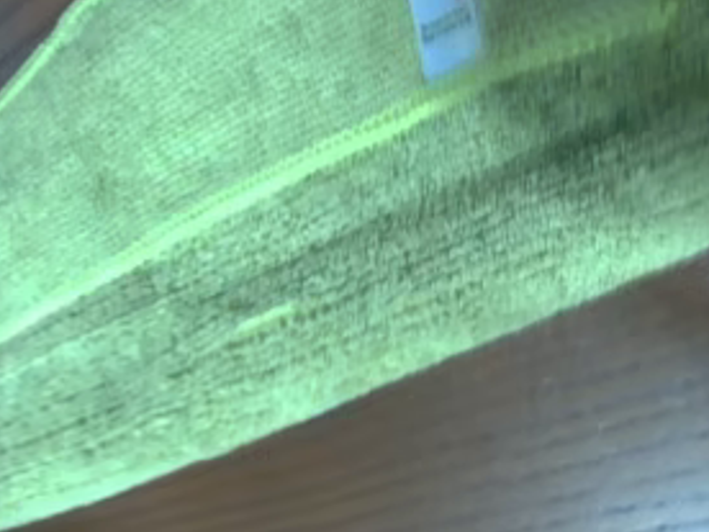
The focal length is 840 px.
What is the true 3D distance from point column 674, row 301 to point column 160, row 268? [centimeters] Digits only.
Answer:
12.2
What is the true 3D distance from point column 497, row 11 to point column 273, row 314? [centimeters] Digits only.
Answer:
8.4
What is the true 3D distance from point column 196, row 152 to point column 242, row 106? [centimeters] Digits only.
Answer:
1.8
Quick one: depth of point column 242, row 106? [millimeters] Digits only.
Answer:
184
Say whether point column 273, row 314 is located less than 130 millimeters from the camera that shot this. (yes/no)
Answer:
No
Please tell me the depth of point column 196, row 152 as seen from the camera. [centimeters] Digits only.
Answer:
19.4
